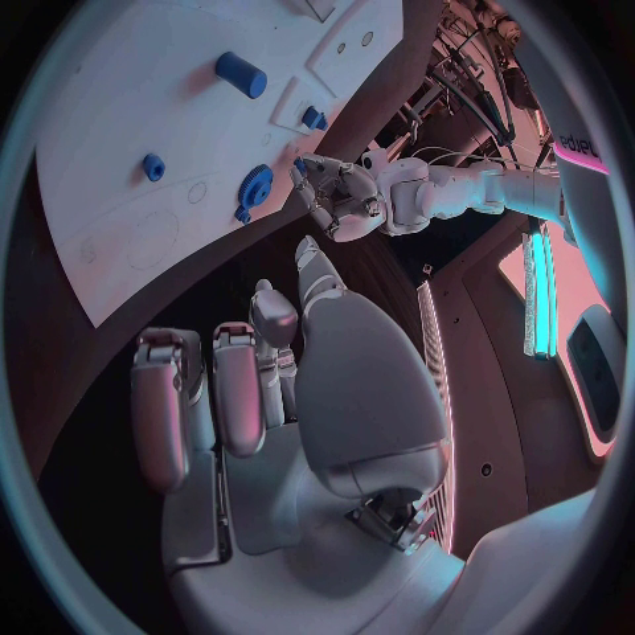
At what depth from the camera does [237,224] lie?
27.3cm

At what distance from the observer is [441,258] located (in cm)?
222.8

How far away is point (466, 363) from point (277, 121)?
74.91 inches

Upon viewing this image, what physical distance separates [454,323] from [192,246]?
224.7 centimetres

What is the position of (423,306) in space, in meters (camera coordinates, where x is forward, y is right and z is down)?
(2.188, 1.536, -0.123)

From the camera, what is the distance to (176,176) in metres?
0.111

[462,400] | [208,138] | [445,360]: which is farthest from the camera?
[445,360]

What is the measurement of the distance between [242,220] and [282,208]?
19.3cm

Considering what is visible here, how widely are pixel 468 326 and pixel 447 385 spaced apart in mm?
592

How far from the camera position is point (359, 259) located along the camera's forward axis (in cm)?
155.4

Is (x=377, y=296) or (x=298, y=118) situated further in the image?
(x=377, y=296)

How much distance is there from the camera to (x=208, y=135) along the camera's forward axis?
108mm

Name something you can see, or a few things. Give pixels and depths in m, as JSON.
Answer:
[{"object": "gear", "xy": [253, 184], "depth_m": 0.211}]

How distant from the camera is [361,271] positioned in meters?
1.476

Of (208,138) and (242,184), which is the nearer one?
(208,138)

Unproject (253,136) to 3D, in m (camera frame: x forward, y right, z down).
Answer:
(0.156, -0.067, -0.163)

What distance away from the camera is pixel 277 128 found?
0.174m

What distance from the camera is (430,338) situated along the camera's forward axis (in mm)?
1804
